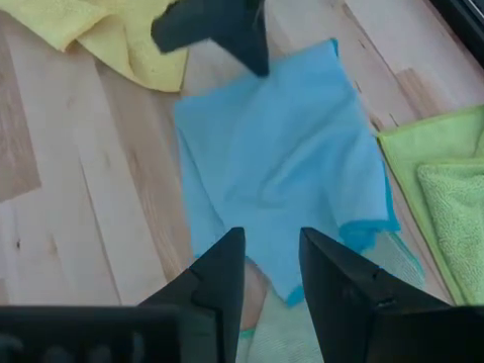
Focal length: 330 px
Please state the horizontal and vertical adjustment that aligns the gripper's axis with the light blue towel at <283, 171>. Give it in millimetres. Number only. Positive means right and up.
[+30, -42]
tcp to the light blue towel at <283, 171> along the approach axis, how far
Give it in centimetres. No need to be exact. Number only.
20
